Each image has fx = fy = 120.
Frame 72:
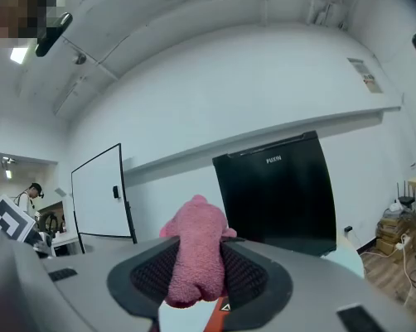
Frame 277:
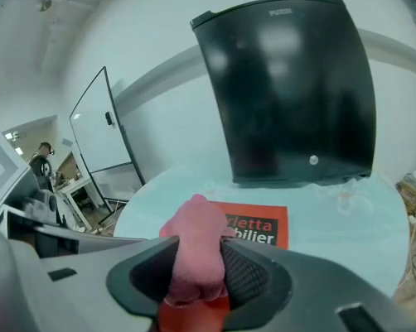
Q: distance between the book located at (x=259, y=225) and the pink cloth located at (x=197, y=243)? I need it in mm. 127 millimeters.
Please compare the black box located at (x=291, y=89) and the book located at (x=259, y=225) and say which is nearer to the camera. The book.
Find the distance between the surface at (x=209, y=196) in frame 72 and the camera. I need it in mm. 1049 millimeters.
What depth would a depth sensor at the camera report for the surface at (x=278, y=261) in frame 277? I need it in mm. 52 millimeters.
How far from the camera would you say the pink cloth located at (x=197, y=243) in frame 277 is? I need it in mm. 89 millimeters.
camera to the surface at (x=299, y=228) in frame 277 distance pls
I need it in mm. 180 millimeters.
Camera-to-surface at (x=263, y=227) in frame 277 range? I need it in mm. 170 millimeters.
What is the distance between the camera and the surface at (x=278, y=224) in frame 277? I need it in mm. 166 millimeters.
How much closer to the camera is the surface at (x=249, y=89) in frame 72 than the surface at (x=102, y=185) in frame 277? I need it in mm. 950 millimeters.
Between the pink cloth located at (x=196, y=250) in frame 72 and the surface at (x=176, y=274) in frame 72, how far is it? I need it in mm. 25 millimeters.
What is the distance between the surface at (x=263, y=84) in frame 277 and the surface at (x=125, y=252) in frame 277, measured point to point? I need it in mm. 328 millimeters.
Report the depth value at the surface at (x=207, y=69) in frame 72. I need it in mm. 1082 millimeters.
